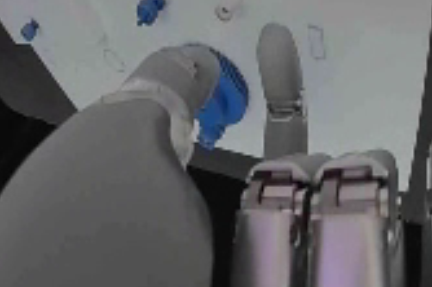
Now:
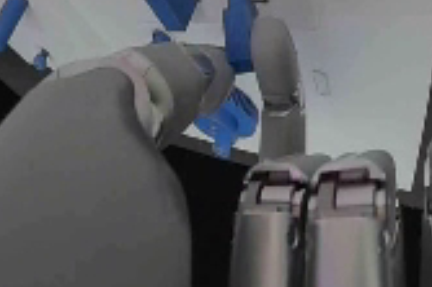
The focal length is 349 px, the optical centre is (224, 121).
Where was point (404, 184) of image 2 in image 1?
[403, 182]
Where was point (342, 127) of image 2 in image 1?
[339, 102]
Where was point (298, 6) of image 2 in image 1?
out of view
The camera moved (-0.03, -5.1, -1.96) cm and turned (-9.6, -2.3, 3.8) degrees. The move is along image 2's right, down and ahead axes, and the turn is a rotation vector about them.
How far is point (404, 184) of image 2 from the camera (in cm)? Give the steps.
In image 1: (403, 182)
Lens distortion: too large to triangulate
Depth by eye ≈ 24.5 cm
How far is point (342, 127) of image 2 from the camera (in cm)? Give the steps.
In image 1: (339, 102)
Lens distortion: small
Corrected for the turn = (339, 102) rotated by (9.6, 2.3, -3.8) degrees = (354, 33)
Shift in y = 33 - 127 = -94 px
Pixels from centre = 33 - 121 = -88 px
Depth = (focal length * move down - pixels from centre * move ahead) / shift = (349 * (-5.1) - (-88) * (-1.96)) / (-94) = (-1779.9 - 172.48) / (-94) = -1952.38 / (-94) = 20.8 cm
